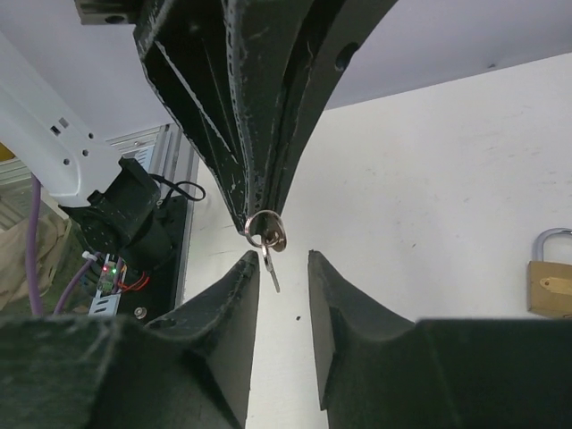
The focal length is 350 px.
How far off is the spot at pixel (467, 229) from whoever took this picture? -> 38.4 centimetres, roughly.
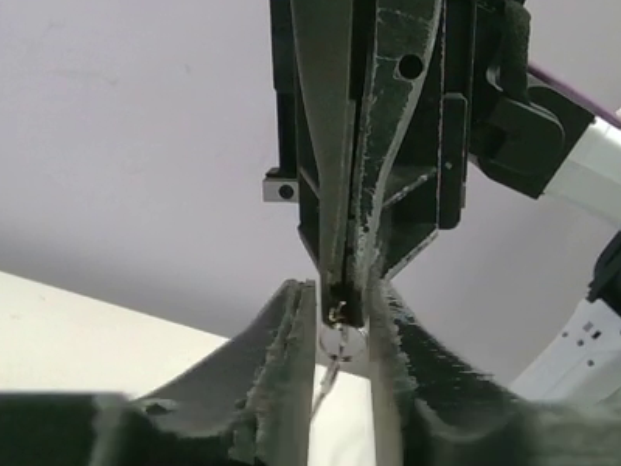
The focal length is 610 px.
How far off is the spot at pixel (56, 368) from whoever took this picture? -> 71.4 centimetres, roughly.
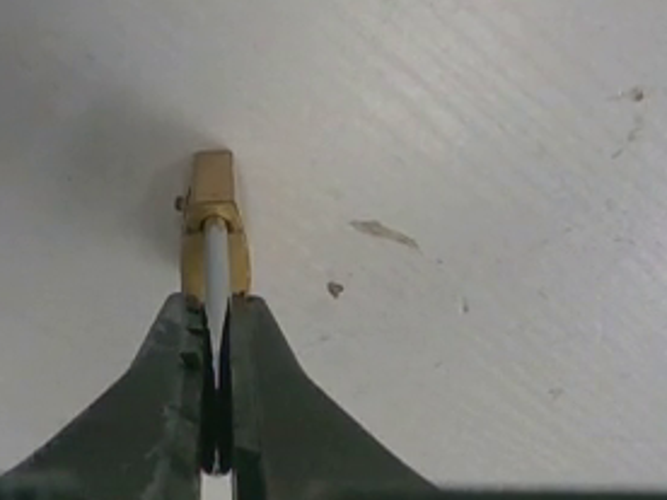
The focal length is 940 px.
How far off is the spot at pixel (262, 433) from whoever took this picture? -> 9.2 centimetres, roughly.
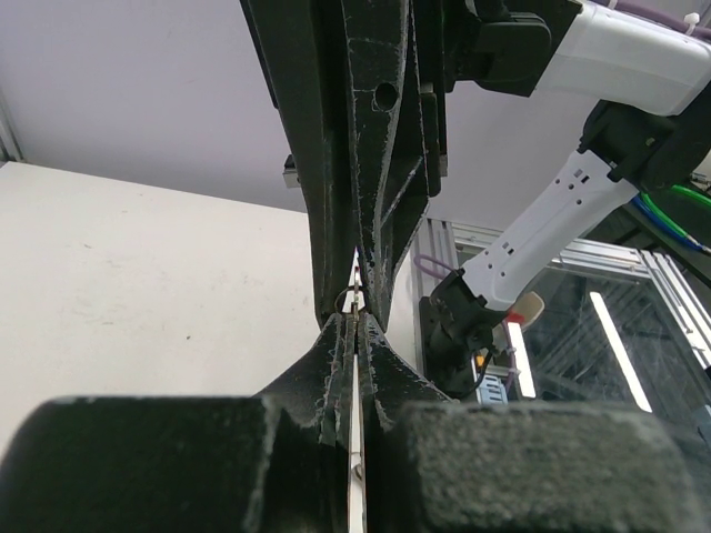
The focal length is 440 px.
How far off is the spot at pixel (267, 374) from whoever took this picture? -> 54.2 centimetres, roughly.
